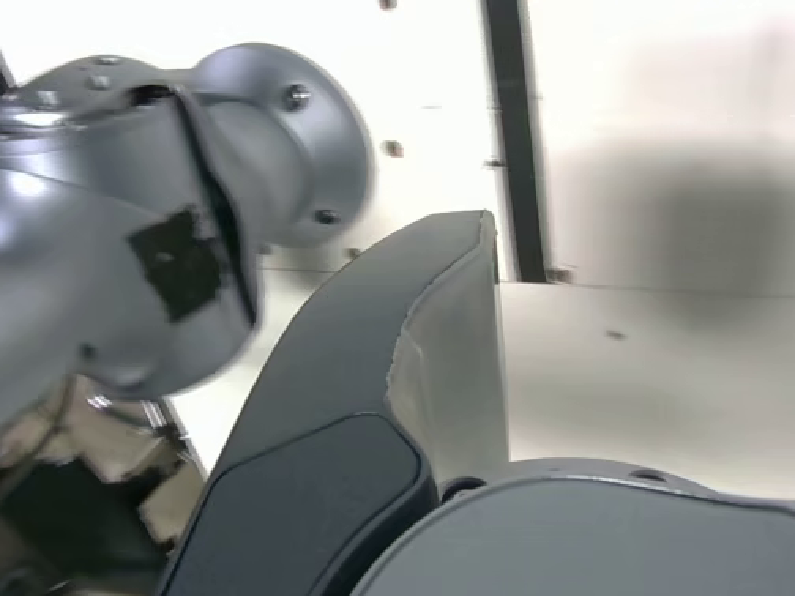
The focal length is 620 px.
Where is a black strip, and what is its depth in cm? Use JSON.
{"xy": [503, 11], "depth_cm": 25.2}
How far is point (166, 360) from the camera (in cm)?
22.5
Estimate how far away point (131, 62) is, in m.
0.217
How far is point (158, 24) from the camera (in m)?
0.299
